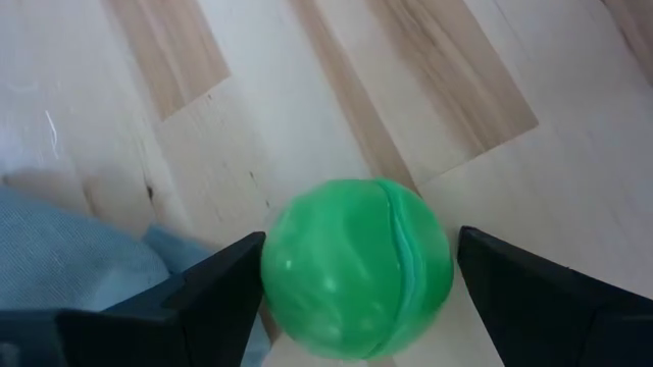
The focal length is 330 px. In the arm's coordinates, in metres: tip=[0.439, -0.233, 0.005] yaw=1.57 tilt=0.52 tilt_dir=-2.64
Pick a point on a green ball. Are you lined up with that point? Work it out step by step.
Green ball: pixel (357, 265)
Where the gripper would land: (360, 244)
Error right in the picture ≈ 0.005 m
Error up in the picture ≈ -0.002 m
Picture right, in the arm's axes = (cos(yaw), sin(yaw)) = (cos(1.57), sin(1.57)) = (0.001, 1.000)
Picture up, in the arm's axes = (-sin(yaw), cos(yaw)) = (-1.000, 0.001)
Move = error right × picture right + error up × picture up = 0.005 × (0.001, 1.000) + (-0.002) × (-1.000, 0.001) = (0.002, 0.005) m
Goal = tip + move = (0.439, -0.233) + (0.002, 0.005) = (0.441, -0.228) m
Distance to move = √(0.002² + 0.005²) = 0.005 m
Lined up (within 0.02 m)? 0.005 < 0.02, so yes
